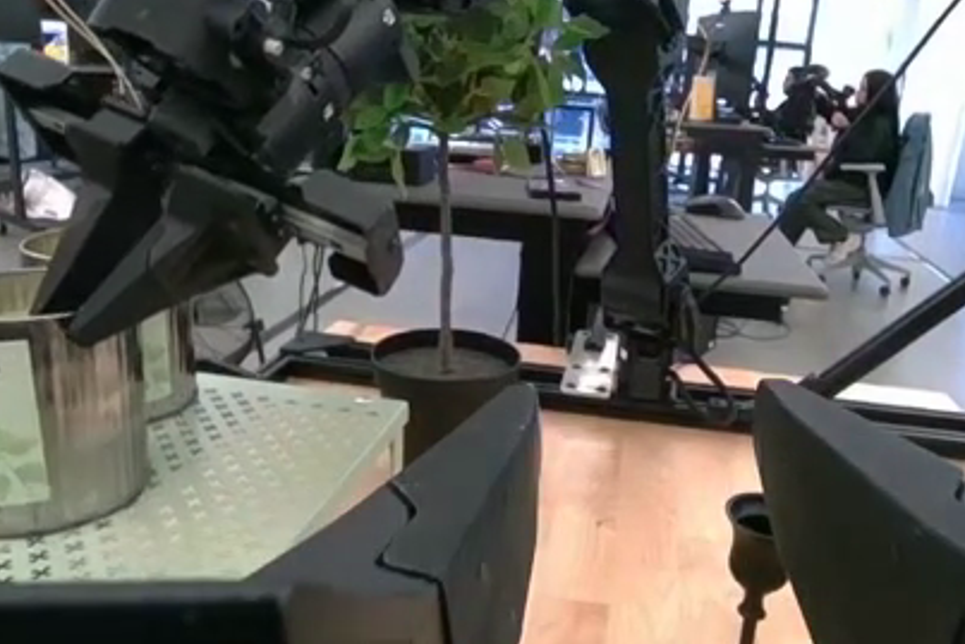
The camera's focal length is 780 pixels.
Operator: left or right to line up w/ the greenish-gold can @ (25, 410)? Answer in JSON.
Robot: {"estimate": "left"}
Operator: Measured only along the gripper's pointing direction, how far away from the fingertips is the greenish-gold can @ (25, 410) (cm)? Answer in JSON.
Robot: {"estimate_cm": 16.6}
